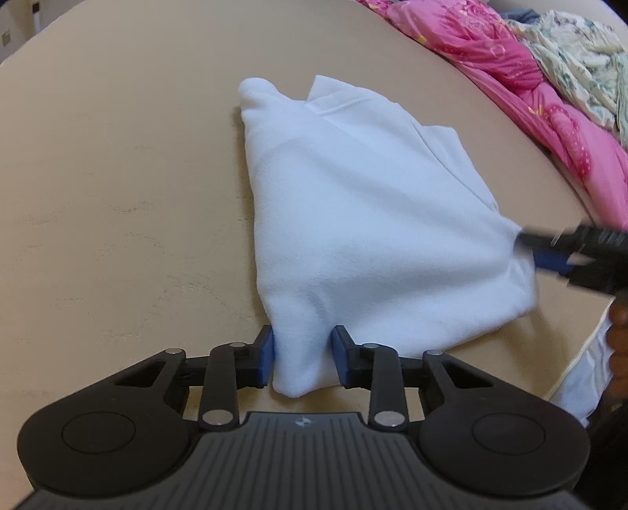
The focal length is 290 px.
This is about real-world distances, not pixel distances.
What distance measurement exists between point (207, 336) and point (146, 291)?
1.95 inches

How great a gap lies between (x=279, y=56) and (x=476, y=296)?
1.413 ft

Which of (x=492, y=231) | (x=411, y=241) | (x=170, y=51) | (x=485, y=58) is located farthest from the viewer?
(x=485, y=58)

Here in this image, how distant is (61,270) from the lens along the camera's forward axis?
6.01 inches

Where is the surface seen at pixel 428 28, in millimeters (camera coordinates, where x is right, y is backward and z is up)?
(437, -735, 848)

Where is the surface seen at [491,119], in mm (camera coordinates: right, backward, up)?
(479, -583, 376)

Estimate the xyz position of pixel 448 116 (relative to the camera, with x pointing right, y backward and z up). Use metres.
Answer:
(0.270, -0.462, 0.281)

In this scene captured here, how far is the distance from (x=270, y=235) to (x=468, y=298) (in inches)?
6.04

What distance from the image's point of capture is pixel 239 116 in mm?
272

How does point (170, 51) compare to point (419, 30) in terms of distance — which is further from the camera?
point (419, 30)

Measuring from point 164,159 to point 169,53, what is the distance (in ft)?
0.824

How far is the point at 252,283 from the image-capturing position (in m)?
0.191

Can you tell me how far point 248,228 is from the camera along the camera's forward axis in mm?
209

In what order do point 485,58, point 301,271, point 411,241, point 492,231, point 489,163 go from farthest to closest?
point 485,58 > point 489,163 > point 492,231 > point 411,241 > point 301,271

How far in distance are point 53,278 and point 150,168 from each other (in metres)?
0.118

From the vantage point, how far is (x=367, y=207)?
194mm

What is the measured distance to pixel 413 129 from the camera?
0.859ft

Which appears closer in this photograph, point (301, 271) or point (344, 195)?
point (301, 271)

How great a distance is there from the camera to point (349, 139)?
213mm

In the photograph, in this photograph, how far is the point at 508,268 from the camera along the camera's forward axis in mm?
230

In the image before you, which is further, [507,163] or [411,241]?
[507,163]

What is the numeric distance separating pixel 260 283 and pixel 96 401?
4.73 inches

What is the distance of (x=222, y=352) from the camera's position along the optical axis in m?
0.101
